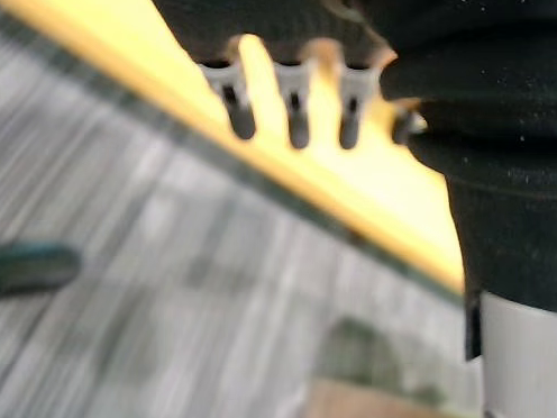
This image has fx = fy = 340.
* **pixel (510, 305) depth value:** 7.8cm
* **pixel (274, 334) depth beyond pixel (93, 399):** 14.9cm
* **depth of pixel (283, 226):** 63.6cm
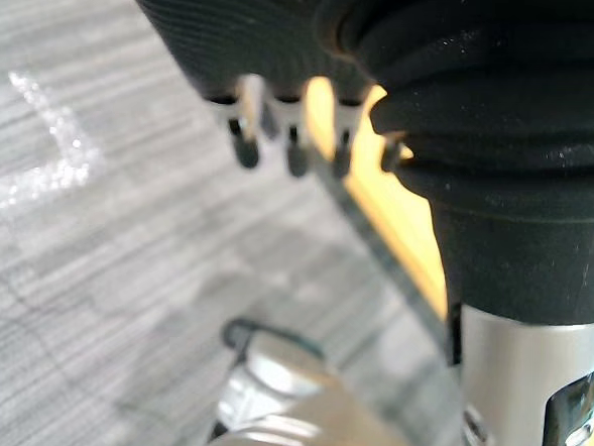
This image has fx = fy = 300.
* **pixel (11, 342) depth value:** 43.7cm
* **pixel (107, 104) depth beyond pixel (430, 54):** 53.3cm
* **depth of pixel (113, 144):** 56.4cm
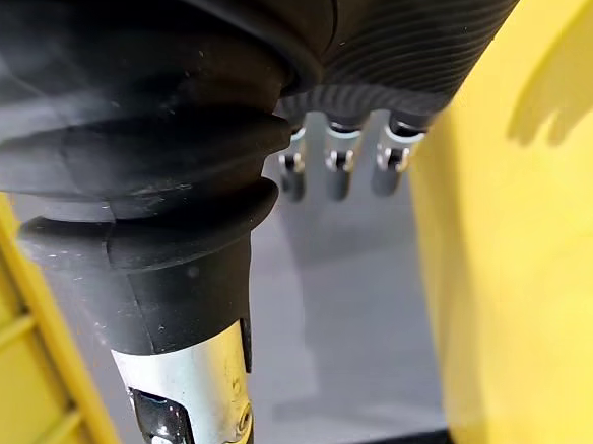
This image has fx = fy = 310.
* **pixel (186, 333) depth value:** 6.5cm
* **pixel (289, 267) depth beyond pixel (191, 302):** 45.8cm
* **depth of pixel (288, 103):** 9.7cm
